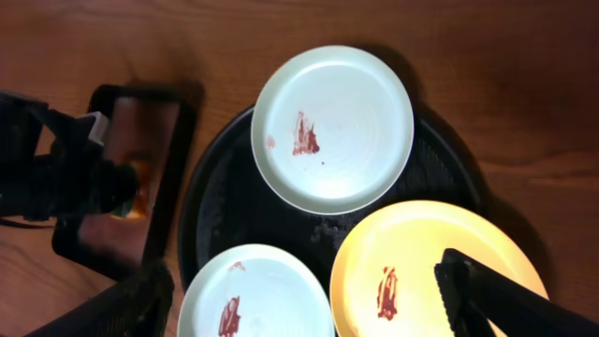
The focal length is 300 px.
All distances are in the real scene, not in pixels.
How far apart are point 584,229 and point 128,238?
0.545m

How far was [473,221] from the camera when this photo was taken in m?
0.274

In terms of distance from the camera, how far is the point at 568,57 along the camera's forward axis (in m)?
0.295

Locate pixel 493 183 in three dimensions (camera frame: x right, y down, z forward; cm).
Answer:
(19.7, 1.6, 30.1)

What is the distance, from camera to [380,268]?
31.3cm

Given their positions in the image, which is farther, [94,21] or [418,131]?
[94,21]

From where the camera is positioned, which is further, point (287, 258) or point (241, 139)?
point (241, 139)

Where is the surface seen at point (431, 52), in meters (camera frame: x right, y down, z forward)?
(0.153, -0.130, 0.342)

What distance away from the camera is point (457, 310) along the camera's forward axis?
85mm

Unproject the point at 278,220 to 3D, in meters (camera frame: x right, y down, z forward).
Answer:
(-0.022, 0.065, 0.372)

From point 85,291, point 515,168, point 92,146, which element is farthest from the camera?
point 85,291

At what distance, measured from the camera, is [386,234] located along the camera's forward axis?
12.29 inches

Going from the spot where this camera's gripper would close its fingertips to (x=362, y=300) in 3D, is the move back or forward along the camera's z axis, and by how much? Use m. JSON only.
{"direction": "forward", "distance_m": 0.219}

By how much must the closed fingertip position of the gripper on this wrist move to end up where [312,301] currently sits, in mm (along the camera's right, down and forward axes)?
(17, 113, 237)

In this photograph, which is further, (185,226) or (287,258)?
(185,226)

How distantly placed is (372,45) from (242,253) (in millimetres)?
296

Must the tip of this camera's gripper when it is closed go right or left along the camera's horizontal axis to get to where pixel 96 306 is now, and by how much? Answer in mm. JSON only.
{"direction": "left", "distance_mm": 43}

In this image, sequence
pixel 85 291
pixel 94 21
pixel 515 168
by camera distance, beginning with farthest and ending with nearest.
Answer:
pixel 94 21 > pixel 85 291 > pixel 515 168

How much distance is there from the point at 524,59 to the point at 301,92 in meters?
0.235

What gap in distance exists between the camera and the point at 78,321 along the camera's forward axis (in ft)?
0.197

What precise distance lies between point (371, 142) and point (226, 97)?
219mm

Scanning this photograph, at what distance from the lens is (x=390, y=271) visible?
12.19 inches

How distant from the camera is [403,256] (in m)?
0.307

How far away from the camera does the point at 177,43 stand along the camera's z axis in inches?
19.06

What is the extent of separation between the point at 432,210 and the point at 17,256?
69.2 centimetres

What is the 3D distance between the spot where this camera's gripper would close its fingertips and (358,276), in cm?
24.7

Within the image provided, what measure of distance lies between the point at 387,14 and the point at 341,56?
0.296ft
